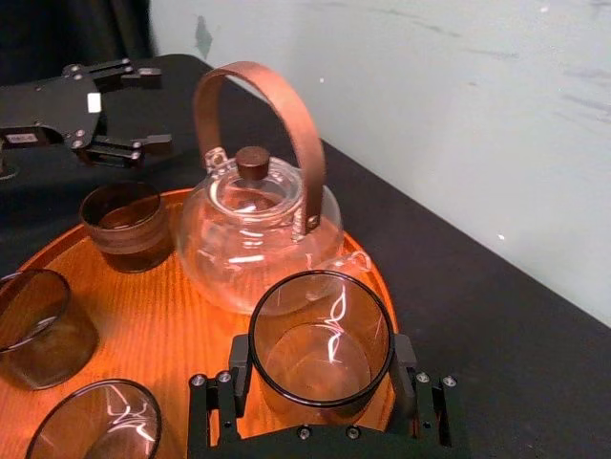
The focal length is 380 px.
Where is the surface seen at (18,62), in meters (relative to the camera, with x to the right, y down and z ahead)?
(-0.599, -0.358, 0.773)

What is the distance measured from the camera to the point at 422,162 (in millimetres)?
424

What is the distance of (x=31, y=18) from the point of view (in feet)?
2.511

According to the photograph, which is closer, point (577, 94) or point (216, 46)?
point (577, 94)

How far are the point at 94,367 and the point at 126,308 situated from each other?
5.5 centimetres

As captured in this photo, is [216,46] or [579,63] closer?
[579,63]

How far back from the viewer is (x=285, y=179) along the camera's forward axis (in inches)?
11.84

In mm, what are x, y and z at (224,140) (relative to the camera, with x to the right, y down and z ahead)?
(-118, -135, 533)

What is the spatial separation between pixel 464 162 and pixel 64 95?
1.213ft

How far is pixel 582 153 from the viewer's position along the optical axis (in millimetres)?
293

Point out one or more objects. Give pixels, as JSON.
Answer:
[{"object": "glass", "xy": [320, 349]}]

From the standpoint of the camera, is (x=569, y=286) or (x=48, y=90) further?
(x=569, y=286)

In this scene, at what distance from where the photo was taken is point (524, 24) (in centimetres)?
28.9

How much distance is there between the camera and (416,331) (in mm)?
318

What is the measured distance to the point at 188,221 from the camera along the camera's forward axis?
0.999 feet

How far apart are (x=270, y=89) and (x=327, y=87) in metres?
0.301

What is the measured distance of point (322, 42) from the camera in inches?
18.70

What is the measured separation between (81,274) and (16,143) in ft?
0.401
